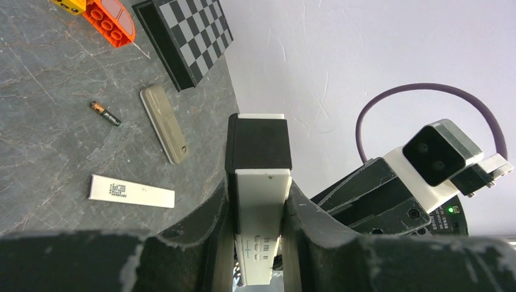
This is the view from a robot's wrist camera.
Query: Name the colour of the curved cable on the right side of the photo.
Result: Dark purplish-brown
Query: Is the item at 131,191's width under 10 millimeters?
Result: No
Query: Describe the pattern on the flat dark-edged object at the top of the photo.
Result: Black and white checks
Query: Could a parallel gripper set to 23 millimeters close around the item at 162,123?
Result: No
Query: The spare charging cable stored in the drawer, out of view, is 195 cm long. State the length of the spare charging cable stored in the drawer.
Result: The spare charging cable is 195 cm long.
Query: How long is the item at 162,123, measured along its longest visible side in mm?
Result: Roughly 132 millimeters
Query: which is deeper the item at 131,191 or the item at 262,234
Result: The item at 131,191
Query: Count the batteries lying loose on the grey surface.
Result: One
